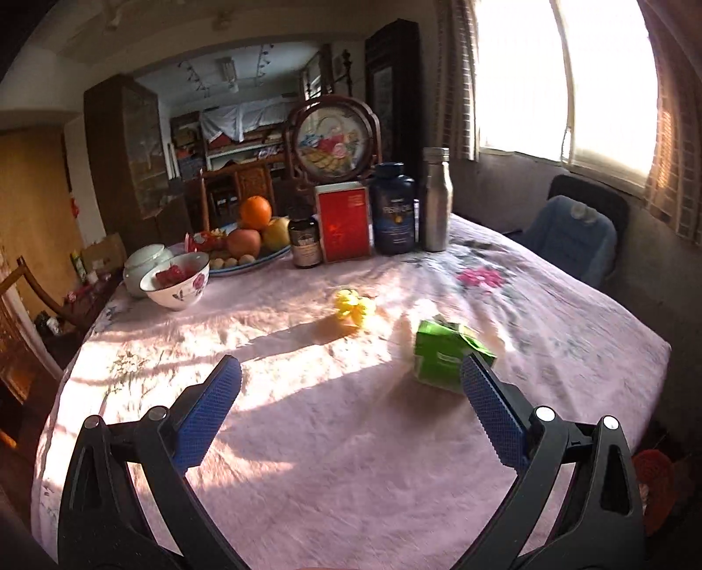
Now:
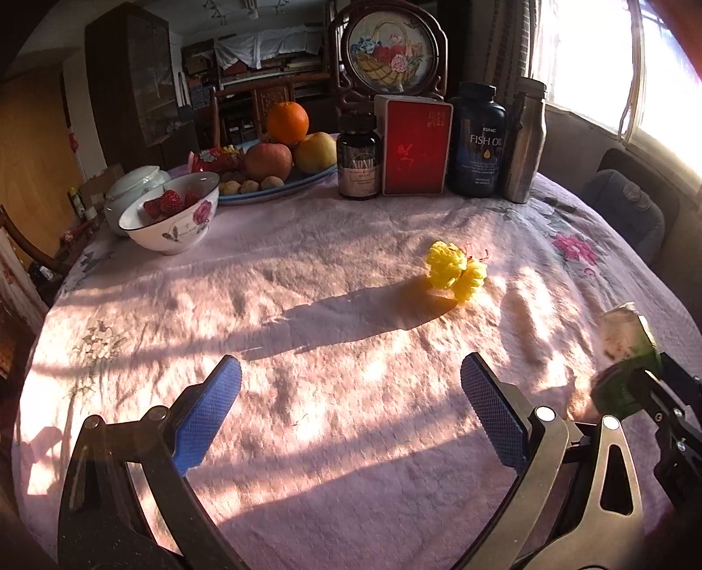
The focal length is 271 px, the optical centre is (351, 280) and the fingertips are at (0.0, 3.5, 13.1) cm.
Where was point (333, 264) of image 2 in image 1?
[282, 312]
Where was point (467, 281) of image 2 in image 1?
[358, 312]
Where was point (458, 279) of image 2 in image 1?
[351, 311]
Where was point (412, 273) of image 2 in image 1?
[330, 313]
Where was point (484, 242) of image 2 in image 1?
[391, 286]
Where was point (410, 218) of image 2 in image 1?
[340, 277]
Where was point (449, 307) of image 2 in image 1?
[352, 331]
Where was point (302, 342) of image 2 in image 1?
[258, 356]
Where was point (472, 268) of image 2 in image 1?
[360, 303]
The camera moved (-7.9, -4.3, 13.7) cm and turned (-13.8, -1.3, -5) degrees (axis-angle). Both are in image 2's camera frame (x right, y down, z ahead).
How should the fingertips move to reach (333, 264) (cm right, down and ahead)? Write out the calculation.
Same point in image 1: (282, 312)
Lens distortion: too large to triangulate
Depth by eye ≈ 27.0 cm
Right of the camera = (x - centre x) × depth / focal length = (333 - 351) × 27.0 / 271 = -1.8 cm
Down from the camera = (y - centre y) × depth / focal length = (264 - 280) × 27.0 / 271 = -1.6 cm
From the fingertips = (right, down, depth) - fingertips = (-1.8, -1.6, 27.0) - (0.0, 3.5, 13.1) = (-1.8, -5.1, 13.9) cm
Between the fingers? no
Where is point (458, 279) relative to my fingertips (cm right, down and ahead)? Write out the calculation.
Same point in image 1: (351, 311)
Lens distortion: small
Corrected for the turn = (351, 311) rotated by (13.8, 1.3, 5) degrees = (357, 246)
Disparity in x = 357 - 458 = -101 px
Pixels from centre = 357 - 351 = 6 px
Depth = (focal length × move right - pixels from centre × move ahead) / disparity = (271 × (-7.9) - 6 × 13.7) / (-101) = (-2140.9 - 82.2) / (-101) = -2223.1 / (-101) = 22.0 cm
Right of the camera ≈ 9.1 cm
Down from the camera ≈ -0.1 cm
From the fingertips = (right, down, depth) - fingertips = (9.1, -0.1, 22.0) - (0.0, 3.5, 13.1) = (9.1, -3.6, 8.9) cm
Between the fingers? no
